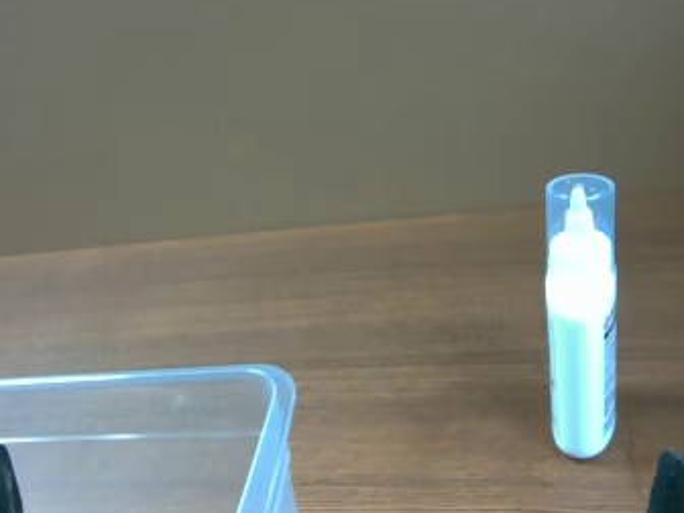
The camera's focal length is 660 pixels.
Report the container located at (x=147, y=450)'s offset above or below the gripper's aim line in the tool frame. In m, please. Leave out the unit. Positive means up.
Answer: -0.144
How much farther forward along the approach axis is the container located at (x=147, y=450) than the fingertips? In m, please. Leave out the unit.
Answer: 0.164
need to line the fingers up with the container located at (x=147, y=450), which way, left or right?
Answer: left
